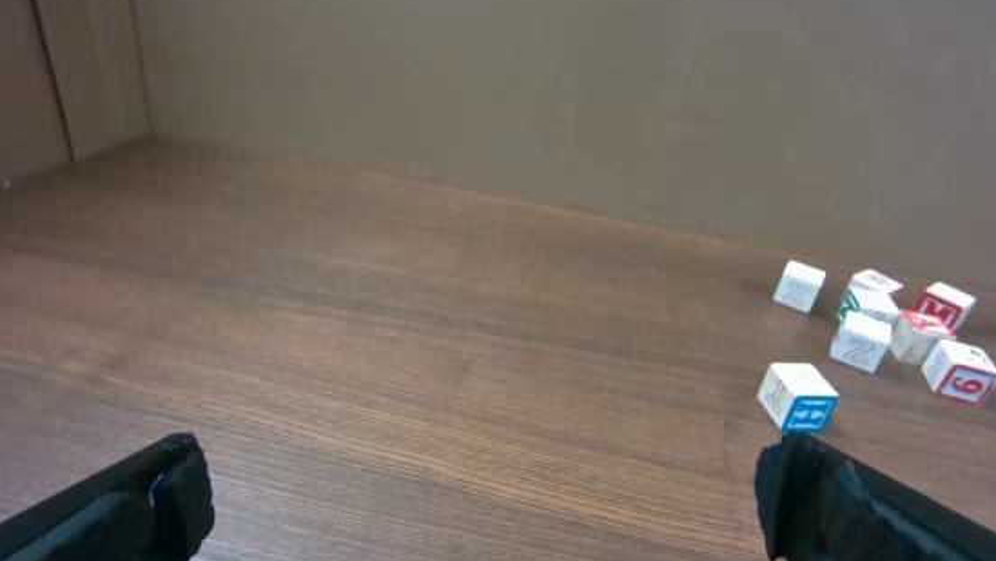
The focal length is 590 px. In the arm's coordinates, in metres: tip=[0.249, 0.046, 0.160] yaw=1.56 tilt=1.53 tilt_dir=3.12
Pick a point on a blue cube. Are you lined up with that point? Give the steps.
Blue cube: pixel (799, 394)
Where the gripper would land if it went straight down: below the picture
Gap right in the picture ~ 0.204 m
Gap up in the picture ~ 0.204 m
Picture right, in the arm's axes = (cos(yaw), sin(yaw)) = (cos(1.56), sin(1.56)) = (0.011, 1.000)
Picture up, in the arm's axes = (-sin(yaw), cos(yaw)) = (-1.000, 0.011)
Move = gap right * picture right + gap up * picture up = 0.204 * (0.011, 1.000) + 0.204 * (-1.000, 0.011) = (-0.202, 0.206) m
Target = tip + move = (0.249, 0.046) + (-0.202, 0.206) = (0.047, 0.252) m
Length of the move = sqrt((-0.202)**2 + 0.206**2) = 0.289 m
Lined up (within 0.02 m)? 0.289 >= 0.02, so no
